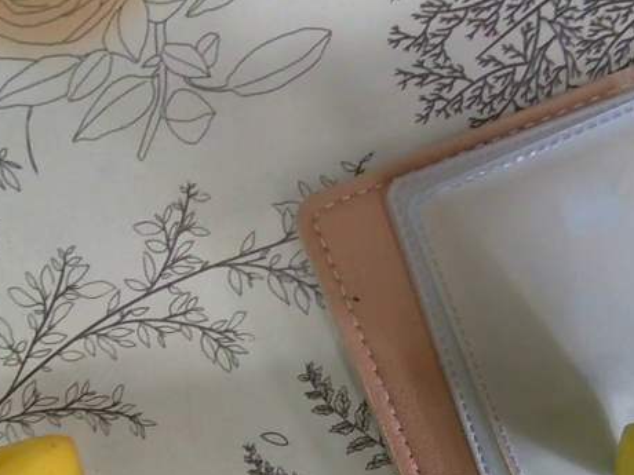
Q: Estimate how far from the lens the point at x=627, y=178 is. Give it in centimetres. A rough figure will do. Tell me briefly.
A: Around 9 cm.
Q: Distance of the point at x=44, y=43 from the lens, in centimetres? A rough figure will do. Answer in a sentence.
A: I'd say 10 cm.
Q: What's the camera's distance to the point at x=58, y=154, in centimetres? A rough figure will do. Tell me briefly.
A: Approximately 10 cm.
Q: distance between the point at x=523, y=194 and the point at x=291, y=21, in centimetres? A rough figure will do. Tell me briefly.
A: Roughly 5 cm.
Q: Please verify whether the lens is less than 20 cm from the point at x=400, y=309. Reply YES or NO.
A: YES.
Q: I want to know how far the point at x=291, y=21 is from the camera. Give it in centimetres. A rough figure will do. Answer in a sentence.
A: I'd say 10 cm.
